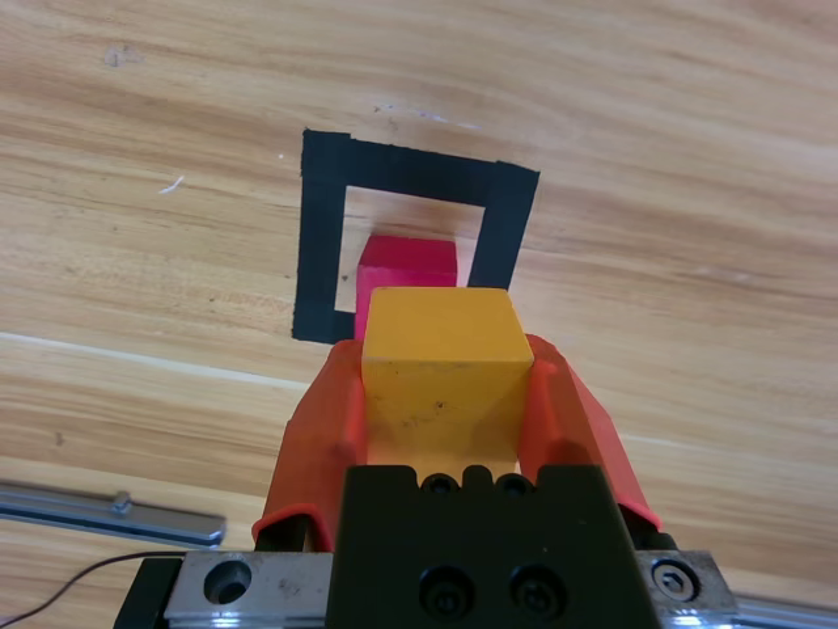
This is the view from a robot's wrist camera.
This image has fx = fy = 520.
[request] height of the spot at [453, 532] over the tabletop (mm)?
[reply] 178 millimeters.
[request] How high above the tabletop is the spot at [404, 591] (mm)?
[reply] 187 millimeters.
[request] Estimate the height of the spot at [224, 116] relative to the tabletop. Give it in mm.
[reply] 0 millimeters.
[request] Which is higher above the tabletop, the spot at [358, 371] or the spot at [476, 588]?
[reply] The spot at [476, 588].
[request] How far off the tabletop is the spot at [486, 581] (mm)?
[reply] 185 millimeters.
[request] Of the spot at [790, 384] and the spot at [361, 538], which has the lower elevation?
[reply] The spot at [790, 384].
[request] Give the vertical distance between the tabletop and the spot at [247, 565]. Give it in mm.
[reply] 178 millimeters.
